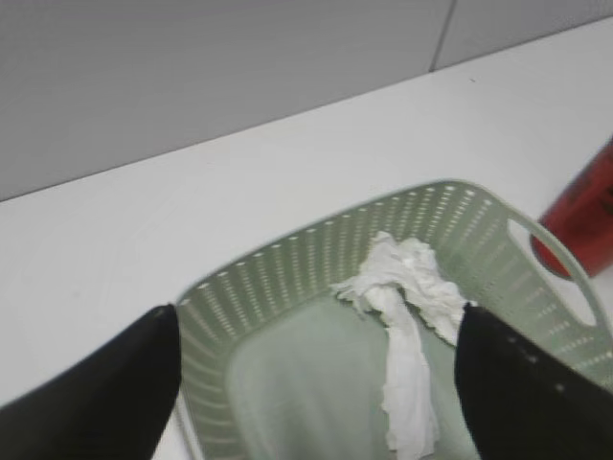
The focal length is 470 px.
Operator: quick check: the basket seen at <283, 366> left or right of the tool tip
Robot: left
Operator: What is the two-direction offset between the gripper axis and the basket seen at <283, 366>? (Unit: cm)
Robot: 2.0 left and 12.9 down
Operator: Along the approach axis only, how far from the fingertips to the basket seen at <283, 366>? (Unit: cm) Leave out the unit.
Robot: 15.5
